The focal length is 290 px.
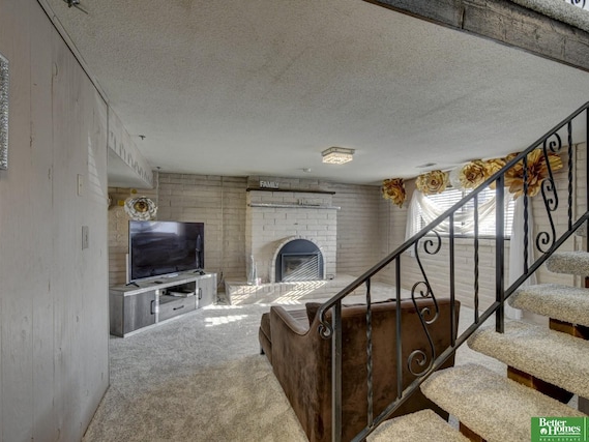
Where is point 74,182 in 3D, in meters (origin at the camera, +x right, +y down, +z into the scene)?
(-1.27, -0.22, 1.69)

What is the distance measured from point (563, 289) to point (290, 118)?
2257mm

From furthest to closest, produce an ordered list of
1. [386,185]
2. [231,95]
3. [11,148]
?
[386,185] → [231,95] → [11,148]

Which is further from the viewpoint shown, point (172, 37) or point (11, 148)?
point (172, 37)

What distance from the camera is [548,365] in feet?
3.89

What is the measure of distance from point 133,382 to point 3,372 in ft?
5.86

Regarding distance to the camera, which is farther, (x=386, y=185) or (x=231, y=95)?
(x=386, y=185)

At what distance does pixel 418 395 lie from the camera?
185 cm

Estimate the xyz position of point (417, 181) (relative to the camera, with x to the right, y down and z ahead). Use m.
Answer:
(2.33, -0.74, 5.54)

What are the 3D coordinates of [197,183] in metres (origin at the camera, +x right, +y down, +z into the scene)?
(-1.88, -0.72, 5.67)

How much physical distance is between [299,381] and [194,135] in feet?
8.52

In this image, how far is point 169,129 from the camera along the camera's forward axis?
9.86 feet

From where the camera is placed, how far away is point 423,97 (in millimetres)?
2219

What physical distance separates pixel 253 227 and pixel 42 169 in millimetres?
4249

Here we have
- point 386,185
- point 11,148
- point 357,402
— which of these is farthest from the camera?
point 386,185

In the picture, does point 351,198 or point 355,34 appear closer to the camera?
point 355,34

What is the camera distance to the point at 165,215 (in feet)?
18.0

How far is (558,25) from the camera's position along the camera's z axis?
170 centimetres

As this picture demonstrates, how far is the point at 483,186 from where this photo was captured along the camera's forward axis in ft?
4.81

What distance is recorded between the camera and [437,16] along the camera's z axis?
4.47ft

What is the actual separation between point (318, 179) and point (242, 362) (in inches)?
159

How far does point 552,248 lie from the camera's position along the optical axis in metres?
1.61

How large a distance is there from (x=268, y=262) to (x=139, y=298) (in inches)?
94.1
